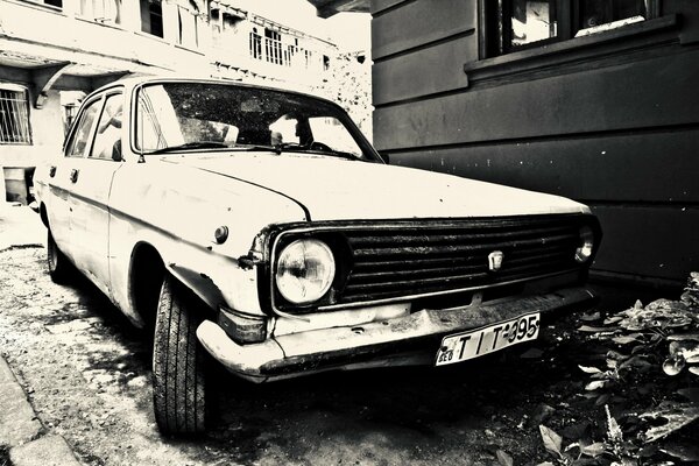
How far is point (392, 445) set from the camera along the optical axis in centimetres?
212

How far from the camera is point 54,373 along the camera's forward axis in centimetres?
281

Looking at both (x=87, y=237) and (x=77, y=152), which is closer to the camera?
(x=87, y=237)

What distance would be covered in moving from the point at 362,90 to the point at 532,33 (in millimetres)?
17569

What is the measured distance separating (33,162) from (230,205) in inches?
570

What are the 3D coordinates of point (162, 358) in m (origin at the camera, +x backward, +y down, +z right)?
(-2.01, 0.49, -0.74)

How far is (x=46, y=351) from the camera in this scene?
3.13m

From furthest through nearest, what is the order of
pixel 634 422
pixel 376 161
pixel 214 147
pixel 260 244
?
pixel 376 161 > pixel 214 147 > pixel 634 422 > pixel 260 244

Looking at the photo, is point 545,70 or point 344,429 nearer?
point 344,429

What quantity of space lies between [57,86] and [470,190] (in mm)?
15528

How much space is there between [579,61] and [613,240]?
1326 mm

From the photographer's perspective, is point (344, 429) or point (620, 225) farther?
point (620, 225)

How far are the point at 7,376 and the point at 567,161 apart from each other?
3.87m

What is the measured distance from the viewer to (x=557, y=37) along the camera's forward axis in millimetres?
3908

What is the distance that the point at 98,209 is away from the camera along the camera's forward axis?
289 cm

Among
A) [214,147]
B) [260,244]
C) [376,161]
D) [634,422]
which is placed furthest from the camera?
[376,161]

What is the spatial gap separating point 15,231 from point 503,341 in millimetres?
8600

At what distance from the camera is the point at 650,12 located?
3.34 meters

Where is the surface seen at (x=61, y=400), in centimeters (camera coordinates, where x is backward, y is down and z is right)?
(-249, 81, -140)

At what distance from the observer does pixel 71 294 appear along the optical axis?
448 cm

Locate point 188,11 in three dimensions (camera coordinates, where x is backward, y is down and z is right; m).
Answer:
(-17.89, -7.78, -5.65)

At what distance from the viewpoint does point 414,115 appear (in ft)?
17.0

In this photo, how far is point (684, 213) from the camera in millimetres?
3268
